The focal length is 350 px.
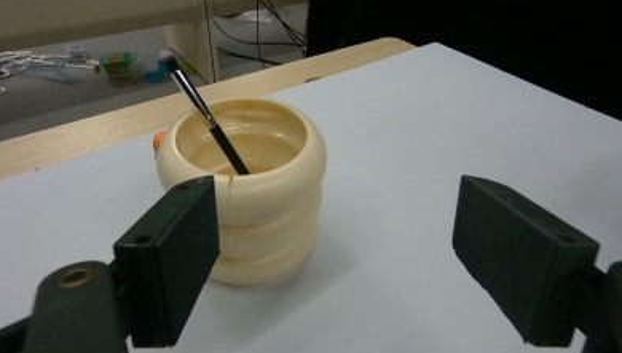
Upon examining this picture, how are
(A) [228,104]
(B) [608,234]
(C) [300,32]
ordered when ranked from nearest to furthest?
(A) [228,104] → (B) [608,234] → (C) [300,32]

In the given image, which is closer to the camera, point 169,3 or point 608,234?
point 608,234

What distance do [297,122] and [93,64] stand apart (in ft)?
6.767

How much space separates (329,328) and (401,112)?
0.287 m

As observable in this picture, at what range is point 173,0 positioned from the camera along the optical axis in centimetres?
145.8

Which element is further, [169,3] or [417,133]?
[169,3]

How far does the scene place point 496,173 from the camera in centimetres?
35.3

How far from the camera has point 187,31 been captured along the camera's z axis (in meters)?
1.769

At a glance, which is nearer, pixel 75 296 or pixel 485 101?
pixel 75 296

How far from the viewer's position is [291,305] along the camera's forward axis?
23.1 centimetres

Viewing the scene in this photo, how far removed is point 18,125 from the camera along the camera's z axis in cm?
143.3

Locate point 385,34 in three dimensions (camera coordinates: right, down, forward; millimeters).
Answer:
(297, -569, 1378)

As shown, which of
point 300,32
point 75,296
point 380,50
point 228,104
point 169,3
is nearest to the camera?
point 75,296

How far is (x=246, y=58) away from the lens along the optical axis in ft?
6.617

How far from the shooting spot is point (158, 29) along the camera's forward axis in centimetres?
222.1

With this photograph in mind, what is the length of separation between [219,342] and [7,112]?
1.850 metres

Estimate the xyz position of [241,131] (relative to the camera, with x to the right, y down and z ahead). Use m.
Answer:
(-0.051, -0.033, 0.256)

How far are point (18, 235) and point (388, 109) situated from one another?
382 mm

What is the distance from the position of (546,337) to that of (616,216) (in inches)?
13.37

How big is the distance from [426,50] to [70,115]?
61.46 inches

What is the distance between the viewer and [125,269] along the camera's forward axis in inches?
2.60

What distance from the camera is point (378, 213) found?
0.982ft

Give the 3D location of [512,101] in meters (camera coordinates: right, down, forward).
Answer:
(0.274, -0.102, 0.468)
